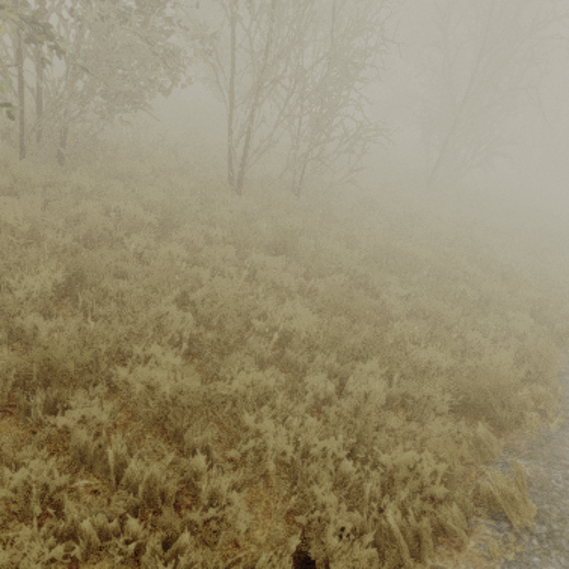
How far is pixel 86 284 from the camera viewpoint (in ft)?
19.5

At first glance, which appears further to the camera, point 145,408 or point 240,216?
point 240,216

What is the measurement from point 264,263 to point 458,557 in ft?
18.4

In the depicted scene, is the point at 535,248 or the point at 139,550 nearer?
the point at 139,550

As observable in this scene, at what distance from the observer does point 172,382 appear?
13.4ft

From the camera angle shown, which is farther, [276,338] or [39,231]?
[39,231]

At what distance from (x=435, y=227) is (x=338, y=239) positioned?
15.0 ft

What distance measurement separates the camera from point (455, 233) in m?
13.8

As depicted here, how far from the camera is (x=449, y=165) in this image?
2434 centimetres

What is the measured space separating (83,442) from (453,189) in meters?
23.2

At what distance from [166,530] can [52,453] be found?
4.37 ft

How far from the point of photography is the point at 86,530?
2998 millimetres

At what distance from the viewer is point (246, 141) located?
11.6 metres

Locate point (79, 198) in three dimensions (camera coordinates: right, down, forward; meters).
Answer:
(-3.72, -1.51, 8.85)

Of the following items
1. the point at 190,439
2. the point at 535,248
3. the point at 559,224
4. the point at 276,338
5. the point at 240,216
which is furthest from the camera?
the point at 559,224

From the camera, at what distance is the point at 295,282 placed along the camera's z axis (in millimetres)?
7798

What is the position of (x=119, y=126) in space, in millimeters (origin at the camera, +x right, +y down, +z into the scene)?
(-5191, -4895, 15627)

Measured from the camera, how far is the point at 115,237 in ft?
24.4

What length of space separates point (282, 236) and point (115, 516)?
6.48 metres

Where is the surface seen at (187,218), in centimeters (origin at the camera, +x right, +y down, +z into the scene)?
(-190, -125, 957)

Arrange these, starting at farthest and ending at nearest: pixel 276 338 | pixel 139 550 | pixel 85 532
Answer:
pixel 276 338
pixel 139 550
pixel 85 532

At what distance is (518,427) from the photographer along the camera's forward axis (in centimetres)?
566

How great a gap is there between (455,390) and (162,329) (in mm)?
3586
